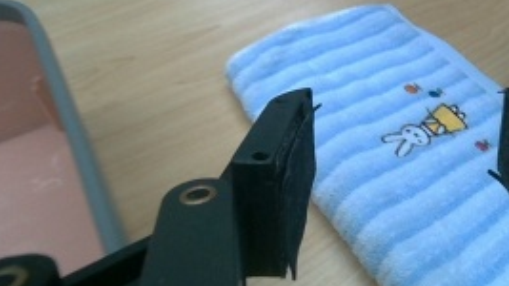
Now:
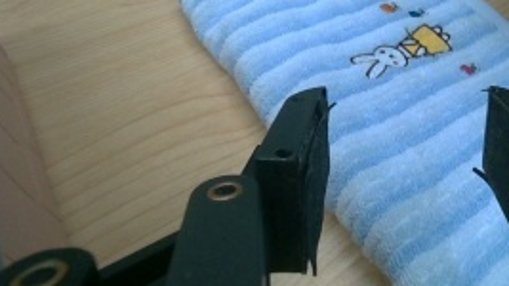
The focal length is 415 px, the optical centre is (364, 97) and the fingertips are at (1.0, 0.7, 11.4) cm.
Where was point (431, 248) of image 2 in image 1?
out of view
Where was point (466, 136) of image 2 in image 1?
[482, 209]
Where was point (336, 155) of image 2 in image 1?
[377, 229]
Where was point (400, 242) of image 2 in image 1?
out of view
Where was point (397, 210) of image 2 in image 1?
[430, 278]
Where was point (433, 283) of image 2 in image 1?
out of view
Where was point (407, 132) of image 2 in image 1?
[433, 206]
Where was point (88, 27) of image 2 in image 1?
[151, 104]
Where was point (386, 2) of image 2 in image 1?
[408, 83]
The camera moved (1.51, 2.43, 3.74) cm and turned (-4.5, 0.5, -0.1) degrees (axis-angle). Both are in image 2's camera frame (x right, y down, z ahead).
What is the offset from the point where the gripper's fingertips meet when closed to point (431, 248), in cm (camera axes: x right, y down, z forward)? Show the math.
In image 1: out of view, so can't triangulate
Depth by eye ≈ 14.8 cm
Right of the camera = (x - centre x) · depth / focal length = (431 - 364) · 14.8 / 415 = 2.4 cm
Down from the camera = (y - centre y) · depth / focal length = (248 - 97) · 14.8 / 415 = 5.4 cm
Offset = (right, down, depth) - fingertips = (2.4, 5.4, 14.8) - (1.0, 0.7, 11.4) = (1.4, 4.7, 3.4) cm
Between the fingers? no
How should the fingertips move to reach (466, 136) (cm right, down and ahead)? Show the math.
In image 1: (482, 209)
Lens distortion: small
With the camera's turn undone = (482, 209) rotated by (4.5, -0.5, 0.1) degrees = (476, 175)
Disparity in y = 175 - 136 = 39 px
Pixels from centre = 175 - 97 = 78 px
Depth = (focal length · move down - pixels from centre · move ahead) / disparity = (415 · 2.43 - 78 · 3.74) / 39 = (1008.45 - 291.72) / 39 = 716.73 / 39 = 18.4 cm
Right of the camera = (x - centre x) · depth / focal length = (466 - 364) · 18.4 / 415 = 4.5 cm
Down from the camera = (y - centre y) · depth / focal length = (136 - 97) · 18.4 / 415 = 1.7 cm
Offset = (right, down, depth) - fingertips = (4.5, 1.7, 18.4) - (1.0, 0.7, 11.4) = (3.5, 1.0, 7.0) cm
Between the fingers? no
